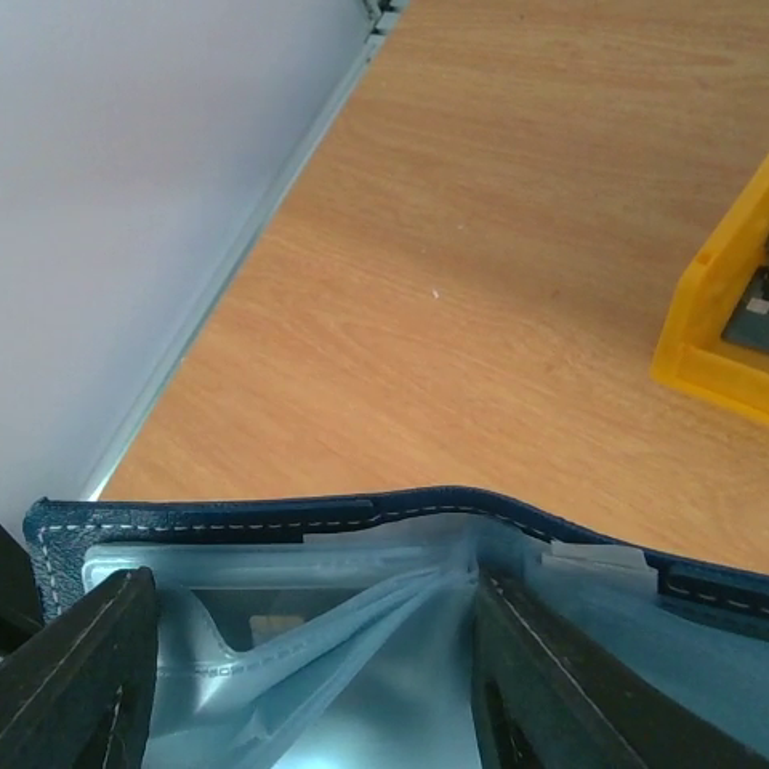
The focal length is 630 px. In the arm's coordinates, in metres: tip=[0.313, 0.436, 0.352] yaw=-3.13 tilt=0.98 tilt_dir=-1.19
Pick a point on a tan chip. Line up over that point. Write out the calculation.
Tan chip: at (274, 625)
Going straight down, the gripper lands at: (310, 603)
Gap right in the picture ≈ -0.007 m
Gap up in the picture ≈ -0.003 m
Picture right, in the arm's axes = (cos(yaw), sin(yaw)) = (cos(-3.13), sin(-3.13)) = (-1.000, -0.012)
Picture up, in the arm's axes = (-sin(yaw), cos(yaw)) = (0.012, -1.000)
Move = gap right × picture right + gap up × picture up = -0.007 × (-1.000, -0.012) + (-0.003) × (0.012, -1.000) = (0.007, 0.003) m
Target = tip + move = (0.313, 0.436) + (0.007, 0.003) = (0.320, 0.439) m
Length of the move = √(0.007² + 0.003²) = 0.008 m
Lined up before moving (within 0.02 m)? 0.008 < 0.02, so yes
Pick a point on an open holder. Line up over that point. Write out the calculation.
Open holder: at (361, 511)
Going straight down, the gripper lands at: (310, 603)
Gap right in the picture ≈ 0.010 m
Gap up in the picture ≈ 0.013 m
Picture right, in the arm's axes = (cos(yaw), sin(yaw)) = (cos(-3.13), sin(-3.13)) = (-1.000, -0.012)
Picture up, in the arm's axes = (-sin(yaw), cos(yaw)) = (0.012, -1.000)
Move = gap right × picture right + gap up × picture up = 0.010 × (-1.000, -0.012) + 0.013 × (0.012, -1.000) = (-0.010, -0.013) m
Target = tip + move = (0.313, 0.436) + (-0.010, -0.013) = (0.303, 0.423) m
Length of the move = √((-0.010)² + (-0.013)²) = 0.016 m
Lined up before moving (within 0.02 m)? 0.016 < 0.02, so yes
